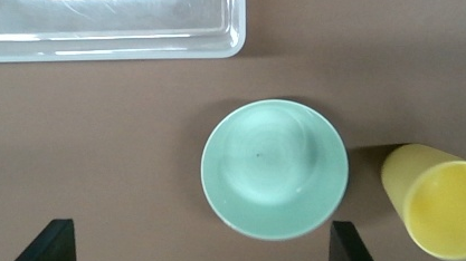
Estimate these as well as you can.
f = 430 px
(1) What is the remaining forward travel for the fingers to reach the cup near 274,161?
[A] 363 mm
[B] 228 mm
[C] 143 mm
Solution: [B]
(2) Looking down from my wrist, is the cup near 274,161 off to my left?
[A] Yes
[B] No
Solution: [B]
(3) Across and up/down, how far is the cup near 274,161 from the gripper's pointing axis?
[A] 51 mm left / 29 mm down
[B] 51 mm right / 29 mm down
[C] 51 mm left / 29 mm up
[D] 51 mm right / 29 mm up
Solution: [B]
